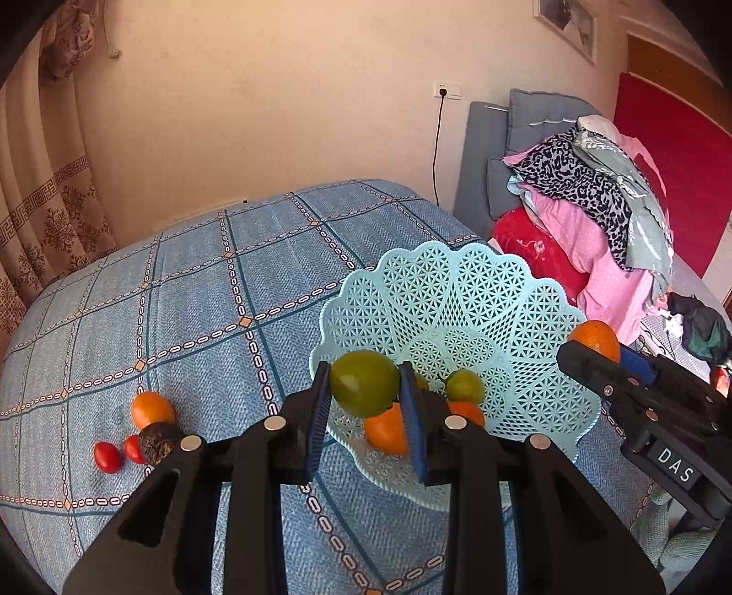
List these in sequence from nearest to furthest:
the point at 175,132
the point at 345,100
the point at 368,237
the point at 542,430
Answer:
the point at 542,430, the point at 368,237, the point at 175,132, the point at 345,100

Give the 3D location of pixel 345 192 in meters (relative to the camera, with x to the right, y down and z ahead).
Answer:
(-0.030, -0.190, 0.467)

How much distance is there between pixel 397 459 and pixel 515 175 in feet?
4.694

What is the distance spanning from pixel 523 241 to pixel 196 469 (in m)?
1.434

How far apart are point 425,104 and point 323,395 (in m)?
1.382

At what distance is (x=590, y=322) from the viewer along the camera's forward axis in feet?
0.401

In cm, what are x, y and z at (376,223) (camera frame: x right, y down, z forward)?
(1.8, -10.5, 37.2)

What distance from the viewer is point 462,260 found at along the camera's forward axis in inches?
9.95

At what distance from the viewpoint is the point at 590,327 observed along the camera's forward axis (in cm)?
11.9

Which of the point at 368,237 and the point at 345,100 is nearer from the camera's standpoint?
the point at 368,237

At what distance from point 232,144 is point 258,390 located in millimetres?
988

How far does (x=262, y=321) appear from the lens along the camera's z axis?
264mm

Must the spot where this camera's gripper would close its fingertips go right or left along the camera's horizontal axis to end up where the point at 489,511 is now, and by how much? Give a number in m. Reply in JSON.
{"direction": "right", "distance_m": 0.028}

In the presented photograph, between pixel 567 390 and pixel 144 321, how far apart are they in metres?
0.420

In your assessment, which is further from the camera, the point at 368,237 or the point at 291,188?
the point at 291,188

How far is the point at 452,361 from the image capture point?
0.748ft

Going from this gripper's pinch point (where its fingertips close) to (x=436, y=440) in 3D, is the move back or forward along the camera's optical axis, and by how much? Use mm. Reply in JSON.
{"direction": "back", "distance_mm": 56}

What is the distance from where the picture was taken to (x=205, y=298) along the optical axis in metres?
0.282

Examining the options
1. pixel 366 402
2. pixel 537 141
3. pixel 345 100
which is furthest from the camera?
pixel 537 141

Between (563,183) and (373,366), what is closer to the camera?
(373,366)

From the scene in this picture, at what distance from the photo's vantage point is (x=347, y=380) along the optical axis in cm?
10.8

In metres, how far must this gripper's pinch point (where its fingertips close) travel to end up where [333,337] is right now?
0.079

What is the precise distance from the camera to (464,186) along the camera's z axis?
1418 millimetres

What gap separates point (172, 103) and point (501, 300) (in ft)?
3.637

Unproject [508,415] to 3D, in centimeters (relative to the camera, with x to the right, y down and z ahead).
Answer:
(11.7, 9.3, 19.1)

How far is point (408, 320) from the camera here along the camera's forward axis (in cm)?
25.4

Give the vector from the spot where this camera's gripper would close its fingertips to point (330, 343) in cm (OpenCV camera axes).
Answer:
(-2.3, -0.4, 7.0)
